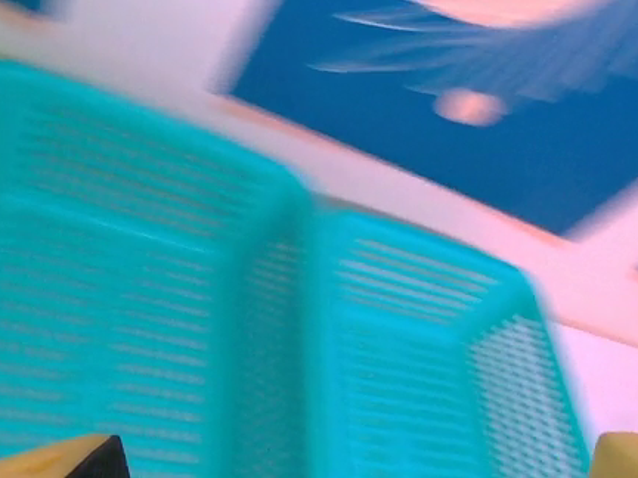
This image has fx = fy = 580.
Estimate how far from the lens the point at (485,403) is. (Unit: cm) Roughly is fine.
57 cm
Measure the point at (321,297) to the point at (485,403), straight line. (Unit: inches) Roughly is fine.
10 in
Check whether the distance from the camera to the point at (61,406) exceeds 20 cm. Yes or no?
yes
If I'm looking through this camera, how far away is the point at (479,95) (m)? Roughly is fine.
0.48 m
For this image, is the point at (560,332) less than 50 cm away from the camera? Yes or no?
no
